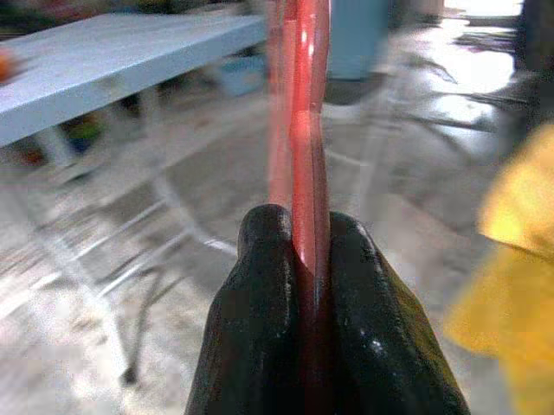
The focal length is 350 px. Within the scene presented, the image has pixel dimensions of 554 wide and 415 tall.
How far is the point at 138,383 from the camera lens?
2.881 feet

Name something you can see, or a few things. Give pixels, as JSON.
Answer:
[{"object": "red hanger", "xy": [298, 164]}]

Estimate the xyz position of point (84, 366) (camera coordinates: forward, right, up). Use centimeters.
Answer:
(93.4, -52.0, -42.8)

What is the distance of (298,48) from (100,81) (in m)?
0.532

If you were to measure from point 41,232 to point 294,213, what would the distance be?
0.976 metres

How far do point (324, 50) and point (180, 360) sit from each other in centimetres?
97.0

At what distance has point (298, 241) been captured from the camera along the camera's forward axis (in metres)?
0.073

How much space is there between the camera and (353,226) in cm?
7.9

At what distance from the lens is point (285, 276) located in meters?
0.065

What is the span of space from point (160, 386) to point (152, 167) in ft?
1.920

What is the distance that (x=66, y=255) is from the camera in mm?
879

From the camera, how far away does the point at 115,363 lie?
3.043 feet

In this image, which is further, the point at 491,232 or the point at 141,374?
the point at 141,374

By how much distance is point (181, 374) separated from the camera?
2.889 ft

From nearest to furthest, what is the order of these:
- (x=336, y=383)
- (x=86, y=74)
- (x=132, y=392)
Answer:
1. (x=336, y=383)
2. (x=86, y=74)
3. (x=132, y=392)

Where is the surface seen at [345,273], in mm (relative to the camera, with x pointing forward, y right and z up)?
(65, 12, -13)

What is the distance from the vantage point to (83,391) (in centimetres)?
88.2

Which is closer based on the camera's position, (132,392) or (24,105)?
(24,105)
